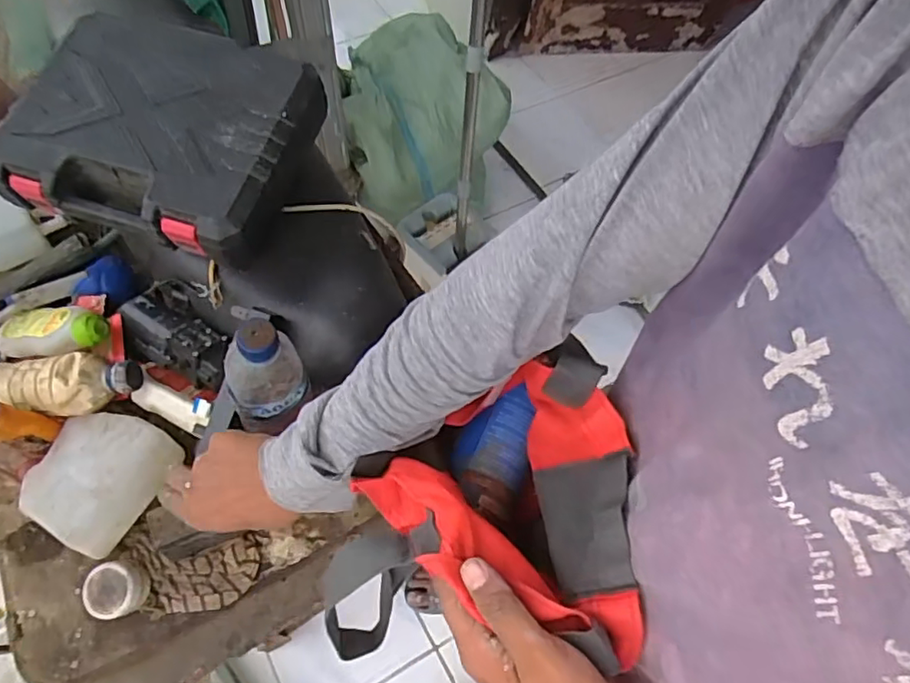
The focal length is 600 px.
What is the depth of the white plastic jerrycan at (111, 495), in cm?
57.7
